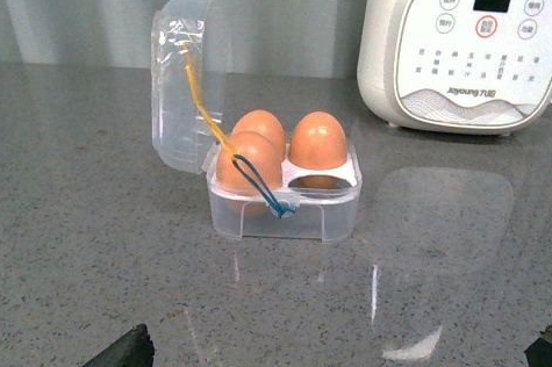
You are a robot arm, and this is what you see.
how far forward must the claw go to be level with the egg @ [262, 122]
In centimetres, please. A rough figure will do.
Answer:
~24 cm
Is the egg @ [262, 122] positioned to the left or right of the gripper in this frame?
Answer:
left
